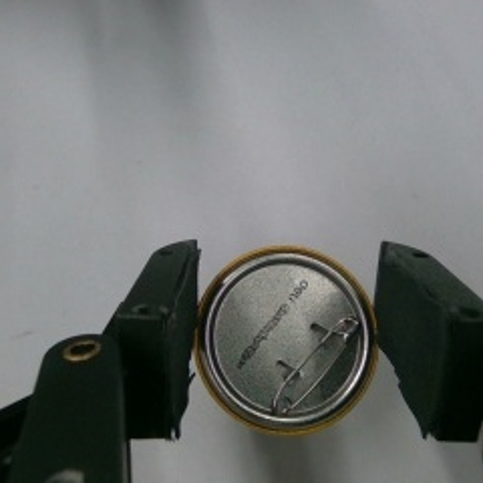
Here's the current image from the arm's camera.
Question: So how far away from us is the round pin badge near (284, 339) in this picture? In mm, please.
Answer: It's 86 millimeters away.

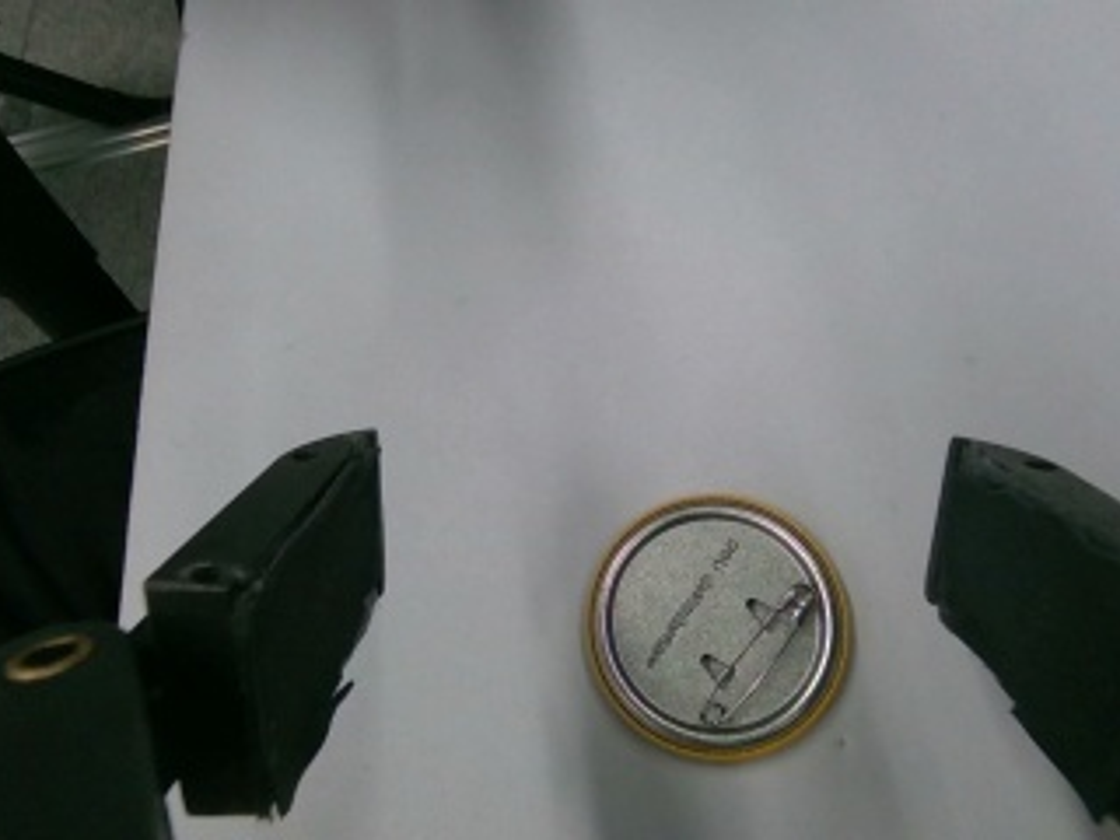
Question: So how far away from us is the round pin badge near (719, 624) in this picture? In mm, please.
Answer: It's 131 millimeters away.

